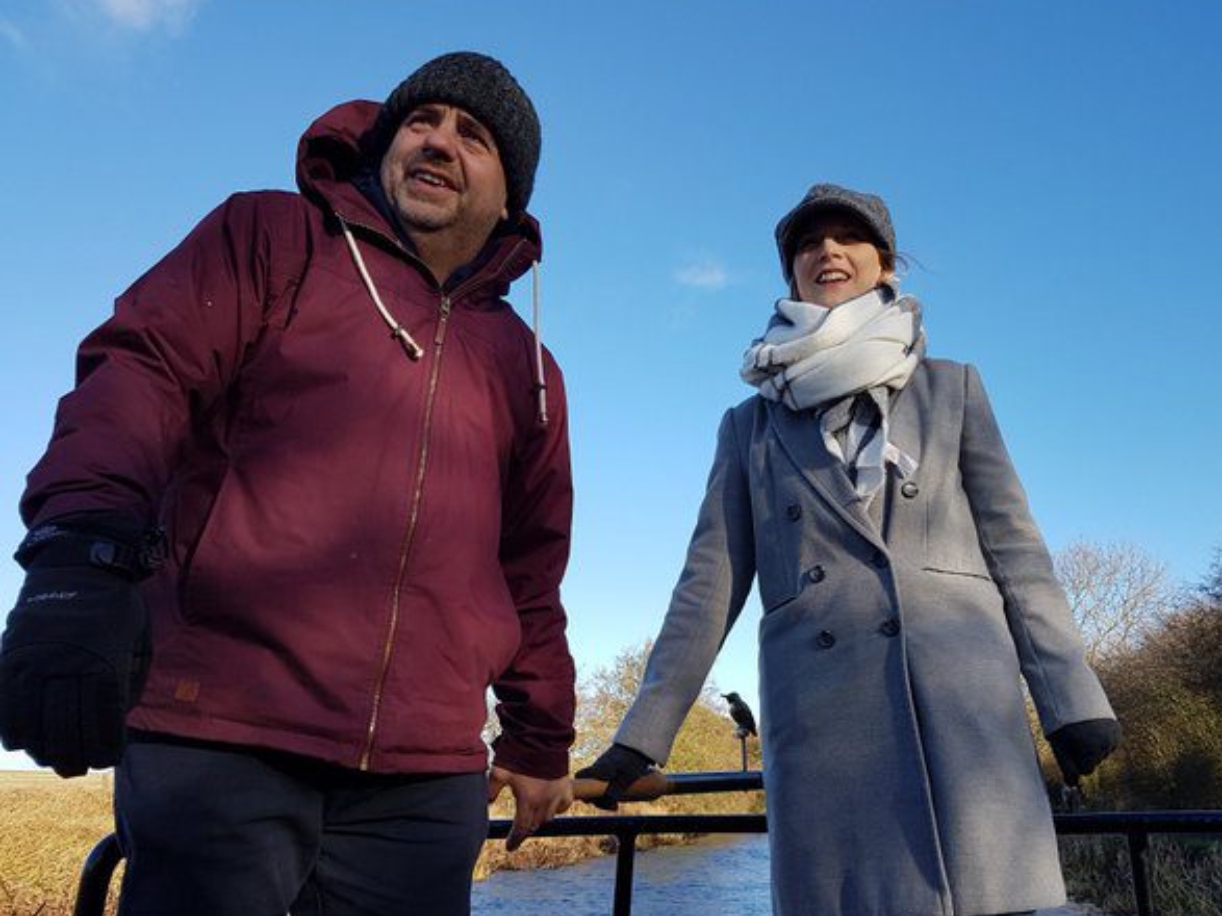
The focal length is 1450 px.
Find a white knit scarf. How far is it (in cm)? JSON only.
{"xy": [844, 375], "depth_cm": 211.5}
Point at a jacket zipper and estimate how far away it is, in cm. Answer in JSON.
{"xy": [406, 538], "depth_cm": 177.3}
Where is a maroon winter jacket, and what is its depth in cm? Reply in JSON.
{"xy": [334, 488], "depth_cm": 173.6}
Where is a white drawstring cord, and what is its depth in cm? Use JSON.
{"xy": [538, 338], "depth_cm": 210.8}
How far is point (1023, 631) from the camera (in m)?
1.998
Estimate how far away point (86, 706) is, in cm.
142.4
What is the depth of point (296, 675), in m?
1.661
